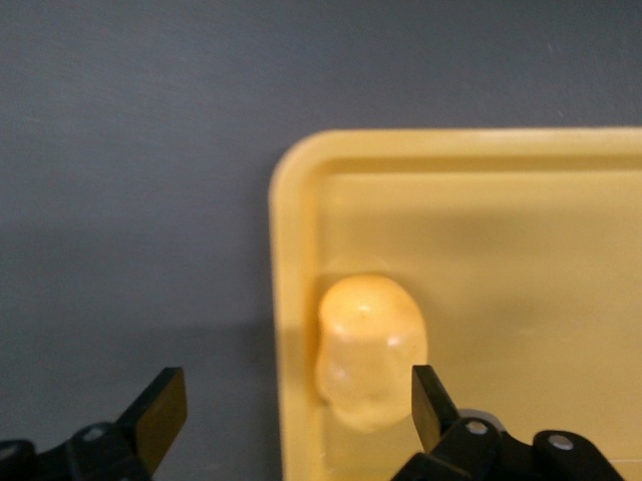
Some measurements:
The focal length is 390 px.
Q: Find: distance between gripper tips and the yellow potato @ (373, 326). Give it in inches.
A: 2.6
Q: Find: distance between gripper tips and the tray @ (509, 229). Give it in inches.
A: 6.6
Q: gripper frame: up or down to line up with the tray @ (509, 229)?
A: up
